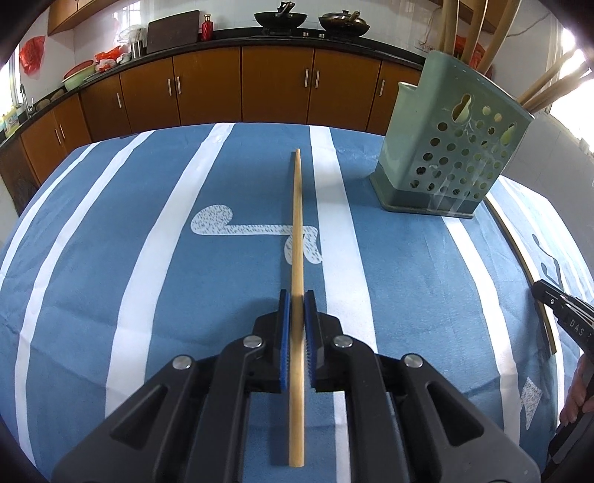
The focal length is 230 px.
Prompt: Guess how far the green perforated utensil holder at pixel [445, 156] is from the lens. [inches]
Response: It's roughly 5.8 inches from the lens.

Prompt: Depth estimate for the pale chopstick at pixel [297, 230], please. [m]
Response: The depth is 0.158 metres.

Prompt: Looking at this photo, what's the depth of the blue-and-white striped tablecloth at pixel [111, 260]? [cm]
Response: Estimated at 13.4 centimetres.

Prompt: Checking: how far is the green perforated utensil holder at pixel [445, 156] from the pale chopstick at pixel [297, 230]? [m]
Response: Around 0.137 metres, point to point.

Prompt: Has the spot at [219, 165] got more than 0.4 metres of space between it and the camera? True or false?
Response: False.

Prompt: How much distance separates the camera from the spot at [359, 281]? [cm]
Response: Roughly 14.5 centimetres from the viewpoint.

